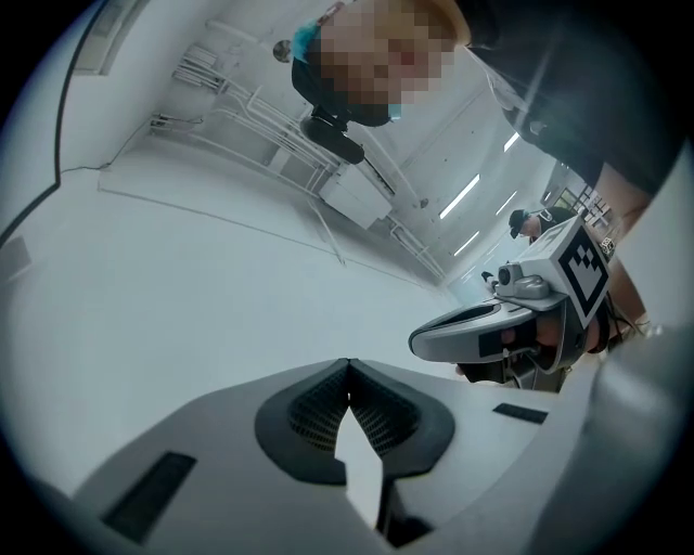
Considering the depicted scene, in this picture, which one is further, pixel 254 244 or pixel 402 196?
pixel 402 196

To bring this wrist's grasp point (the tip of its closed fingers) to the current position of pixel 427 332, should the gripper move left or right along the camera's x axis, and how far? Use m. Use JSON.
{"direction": "right", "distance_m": 0.079}

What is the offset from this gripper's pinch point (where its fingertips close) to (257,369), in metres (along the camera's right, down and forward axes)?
(-0.272, 0.217, 0.308)

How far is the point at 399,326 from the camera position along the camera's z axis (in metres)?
1.253

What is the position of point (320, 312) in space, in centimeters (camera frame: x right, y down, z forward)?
(-12.4, 16.6, 77.9)

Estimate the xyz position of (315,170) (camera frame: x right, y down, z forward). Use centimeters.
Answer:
(-35.6, -124.2, 166.7)

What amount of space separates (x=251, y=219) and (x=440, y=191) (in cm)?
383.2

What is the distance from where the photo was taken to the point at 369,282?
4.808ft

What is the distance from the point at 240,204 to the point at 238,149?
0.862 metres

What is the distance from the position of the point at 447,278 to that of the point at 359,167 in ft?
20.746

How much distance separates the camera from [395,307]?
1.471m

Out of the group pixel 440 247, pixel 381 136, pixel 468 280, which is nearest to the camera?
pixel 381 136

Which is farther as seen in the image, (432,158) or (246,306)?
(432,158)

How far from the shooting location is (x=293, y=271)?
85.9 cm

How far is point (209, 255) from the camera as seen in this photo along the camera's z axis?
1.809ft

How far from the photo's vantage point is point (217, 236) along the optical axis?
63.7 cm

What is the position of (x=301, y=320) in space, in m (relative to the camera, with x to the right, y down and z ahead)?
(-0.187, 0.178, 0.671)

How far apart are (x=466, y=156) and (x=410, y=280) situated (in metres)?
3.138

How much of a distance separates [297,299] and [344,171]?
152.5cm

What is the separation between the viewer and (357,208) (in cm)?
195.6

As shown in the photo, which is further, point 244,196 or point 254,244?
point 244,196

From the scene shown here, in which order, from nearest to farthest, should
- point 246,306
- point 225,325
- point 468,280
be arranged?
1. point 225,325
2. point 246,306
3. point 468,280

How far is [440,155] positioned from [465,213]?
2.802 m

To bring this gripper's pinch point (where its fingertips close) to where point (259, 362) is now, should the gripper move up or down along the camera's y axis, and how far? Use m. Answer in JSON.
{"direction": "down", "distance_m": 0.205}

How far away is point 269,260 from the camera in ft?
2.577

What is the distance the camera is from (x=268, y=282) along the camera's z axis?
68.8cm

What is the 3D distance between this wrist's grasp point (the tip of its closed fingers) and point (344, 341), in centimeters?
68.3
